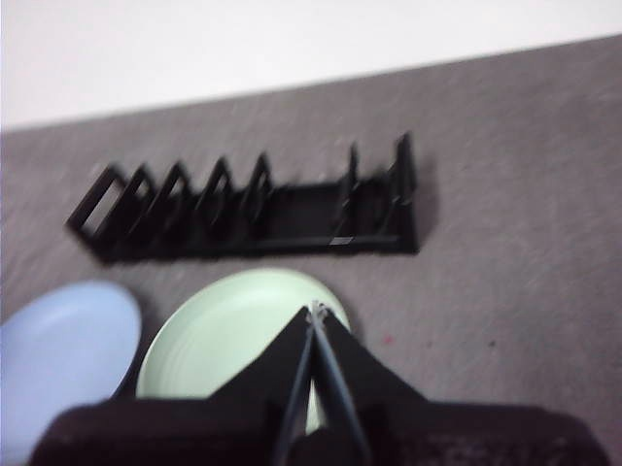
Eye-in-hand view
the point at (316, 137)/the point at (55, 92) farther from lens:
the point at (55, 92)
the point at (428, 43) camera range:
708 mm
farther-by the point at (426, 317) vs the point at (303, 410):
305 mm
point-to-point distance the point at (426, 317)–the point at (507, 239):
125 mm
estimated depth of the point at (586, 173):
487 mm
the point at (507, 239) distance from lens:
451 mm
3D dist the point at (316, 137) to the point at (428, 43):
246 mm
